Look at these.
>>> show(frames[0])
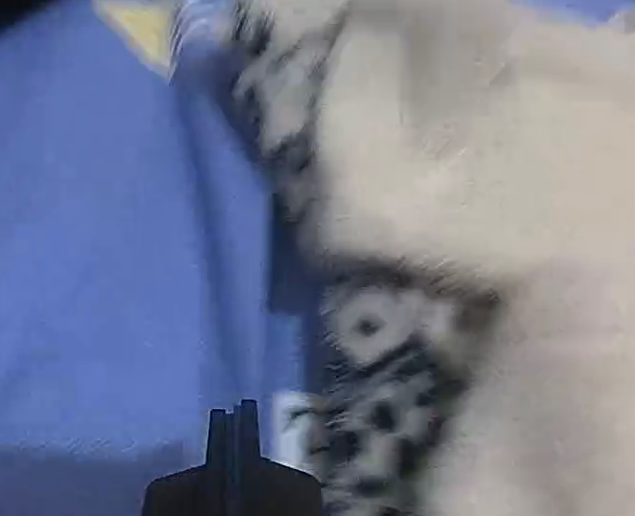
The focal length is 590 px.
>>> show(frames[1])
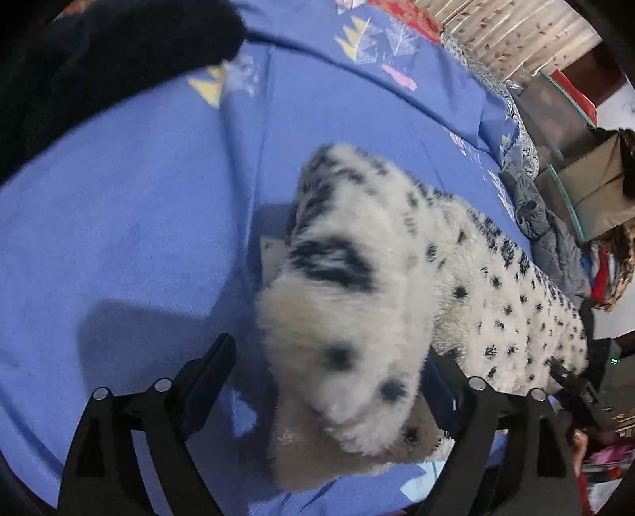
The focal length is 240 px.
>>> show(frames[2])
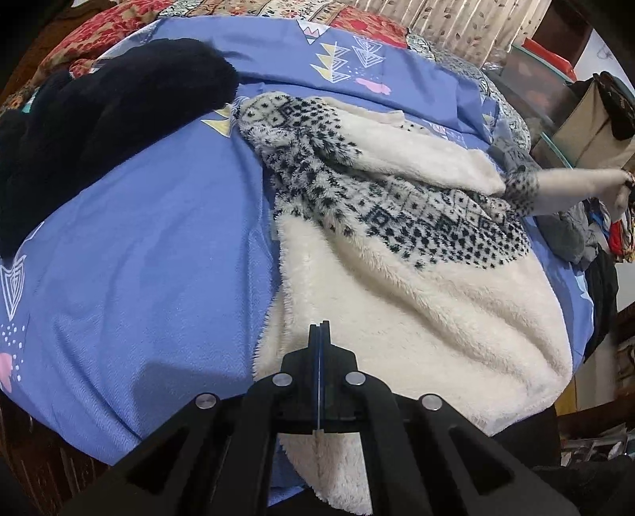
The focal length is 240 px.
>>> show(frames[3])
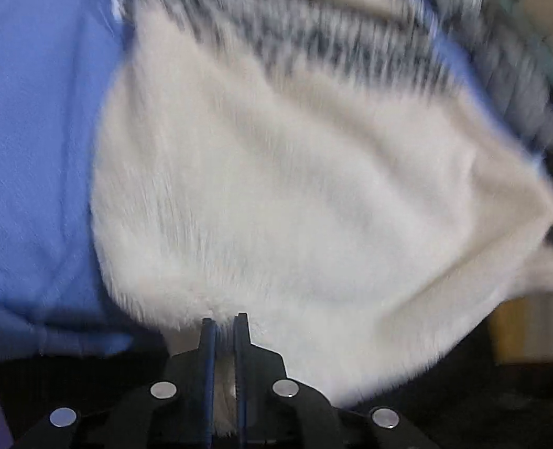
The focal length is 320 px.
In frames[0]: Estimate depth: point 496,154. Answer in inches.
around 7.7 inches
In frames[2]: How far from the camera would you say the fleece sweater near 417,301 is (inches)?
around 6.8 inches
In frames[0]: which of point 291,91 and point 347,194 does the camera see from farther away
point 291,91
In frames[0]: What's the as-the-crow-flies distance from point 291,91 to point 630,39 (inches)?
around 9.7 inches
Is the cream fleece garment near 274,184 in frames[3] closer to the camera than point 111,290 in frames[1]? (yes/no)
no
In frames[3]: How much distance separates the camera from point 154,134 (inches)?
around 5.7 inches
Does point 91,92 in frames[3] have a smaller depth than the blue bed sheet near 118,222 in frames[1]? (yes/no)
no
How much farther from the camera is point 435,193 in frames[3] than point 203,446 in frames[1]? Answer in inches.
4.2 inches
